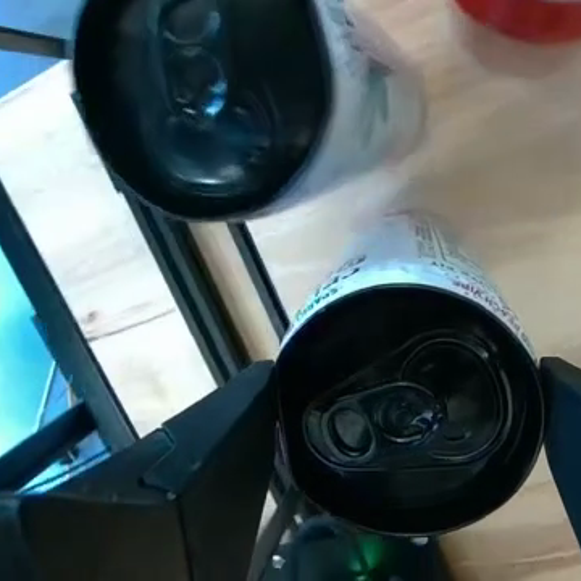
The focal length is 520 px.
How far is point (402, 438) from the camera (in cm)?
10.4
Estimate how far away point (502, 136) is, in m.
0.23
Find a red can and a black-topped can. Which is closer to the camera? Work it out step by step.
Red can: at (535, 29), depth ≈ 12.4 cm
Black-topped can: at (412, 392), depth ≈ 10.2 cm
Comparison: 10.2 < 12.4
Closer: black-topped can
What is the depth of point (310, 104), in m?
0.10
